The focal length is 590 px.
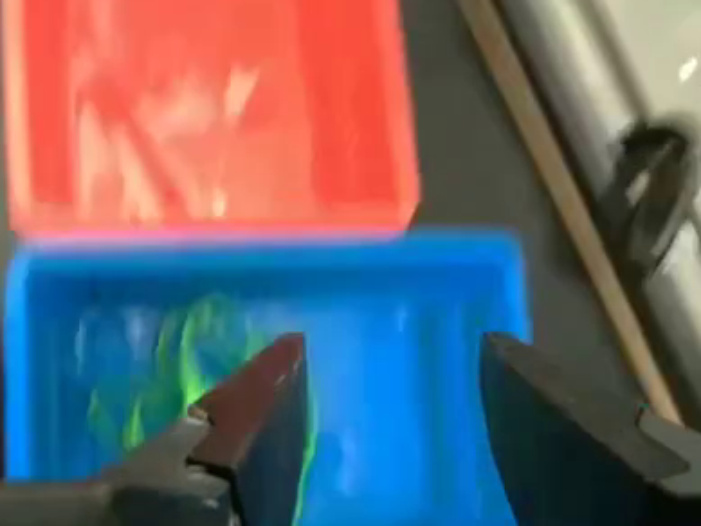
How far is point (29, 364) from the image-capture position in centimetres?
13.7

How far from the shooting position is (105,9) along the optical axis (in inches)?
8.30

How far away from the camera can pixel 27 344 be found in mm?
137

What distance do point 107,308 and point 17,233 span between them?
0.04 meters

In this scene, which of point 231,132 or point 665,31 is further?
point 665,31

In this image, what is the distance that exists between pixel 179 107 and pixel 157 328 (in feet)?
0.27

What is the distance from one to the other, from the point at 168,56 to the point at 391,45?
0.280 ft

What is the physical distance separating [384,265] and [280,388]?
11.1cm

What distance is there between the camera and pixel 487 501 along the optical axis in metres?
0.21

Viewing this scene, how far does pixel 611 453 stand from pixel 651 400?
26.6cm

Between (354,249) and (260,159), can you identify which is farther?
(260,159)

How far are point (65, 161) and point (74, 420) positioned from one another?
84mm

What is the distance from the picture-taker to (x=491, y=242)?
0.648ft

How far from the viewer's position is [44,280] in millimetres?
146

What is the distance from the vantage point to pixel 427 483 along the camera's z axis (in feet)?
0.75

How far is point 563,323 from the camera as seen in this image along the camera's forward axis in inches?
11.08

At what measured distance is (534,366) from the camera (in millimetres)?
88

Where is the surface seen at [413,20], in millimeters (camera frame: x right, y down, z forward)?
(29, -113, 275)

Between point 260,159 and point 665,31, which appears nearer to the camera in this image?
point 260,159

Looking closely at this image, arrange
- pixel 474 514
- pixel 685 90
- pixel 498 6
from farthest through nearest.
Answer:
pixel 685 90 > pixel 498 6 > pixel 474 514

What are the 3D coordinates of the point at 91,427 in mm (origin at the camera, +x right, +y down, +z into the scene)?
(-84, 54, 187)

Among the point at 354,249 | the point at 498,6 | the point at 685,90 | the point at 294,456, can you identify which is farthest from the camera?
the point at 685,90

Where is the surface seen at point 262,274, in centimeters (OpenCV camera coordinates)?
(-2.7, 0.4, 17.9)
